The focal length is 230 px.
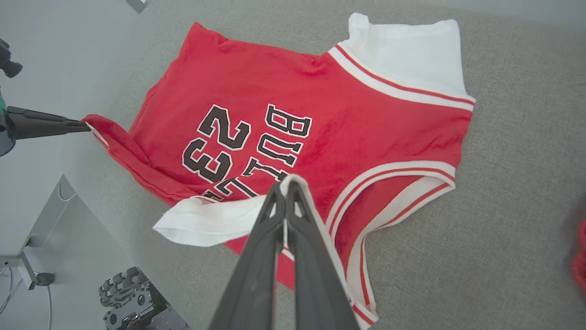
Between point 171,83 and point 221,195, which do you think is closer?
point 221,195

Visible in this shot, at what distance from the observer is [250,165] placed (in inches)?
9.85

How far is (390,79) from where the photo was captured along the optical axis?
0.749 ft

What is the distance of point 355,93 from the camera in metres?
0.23

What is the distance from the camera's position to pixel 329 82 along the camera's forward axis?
0.25m

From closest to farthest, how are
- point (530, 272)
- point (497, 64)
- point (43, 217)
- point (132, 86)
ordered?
point (530, 272)
point (497, 64)
point (132, 86)
point (43, 217)

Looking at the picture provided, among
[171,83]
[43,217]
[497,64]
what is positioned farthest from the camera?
[43,217]

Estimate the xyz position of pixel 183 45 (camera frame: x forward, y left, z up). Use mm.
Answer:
(340, 166, 182)

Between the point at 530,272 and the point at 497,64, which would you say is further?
the point at 497,64

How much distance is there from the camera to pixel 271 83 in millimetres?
277

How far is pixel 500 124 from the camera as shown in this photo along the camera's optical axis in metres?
0.19

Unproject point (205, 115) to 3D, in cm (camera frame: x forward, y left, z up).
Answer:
(29.5, 11.4, 6.3)

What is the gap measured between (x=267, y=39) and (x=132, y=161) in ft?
0.80

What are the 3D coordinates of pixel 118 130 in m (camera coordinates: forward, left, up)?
(0.294, 0.231, 0.044)

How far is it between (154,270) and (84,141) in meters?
0.32

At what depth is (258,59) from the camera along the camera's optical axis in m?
0.30

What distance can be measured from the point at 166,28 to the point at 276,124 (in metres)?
0.34

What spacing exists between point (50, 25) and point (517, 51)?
1188mm

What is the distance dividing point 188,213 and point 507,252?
0.24 meters

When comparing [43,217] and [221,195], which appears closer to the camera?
[221,195]

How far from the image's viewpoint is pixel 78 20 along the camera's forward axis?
74.5cm

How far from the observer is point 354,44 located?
246 millimetres

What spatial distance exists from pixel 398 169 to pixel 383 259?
0.08 meters
